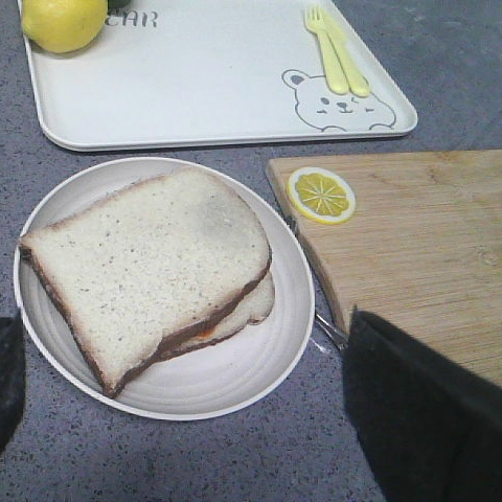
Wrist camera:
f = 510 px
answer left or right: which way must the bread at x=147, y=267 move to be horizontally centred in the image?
right
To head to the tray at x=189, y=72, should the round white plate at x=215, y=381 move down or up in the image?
up
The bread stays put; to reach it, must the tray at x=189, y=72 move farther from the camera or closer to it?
closer
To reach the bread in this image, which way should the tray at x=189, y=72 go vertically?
down
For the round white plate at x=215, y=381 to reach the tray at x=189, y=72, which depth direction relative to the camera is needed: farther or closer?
farther
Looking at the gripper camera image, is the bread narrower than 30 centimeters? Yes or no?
yes
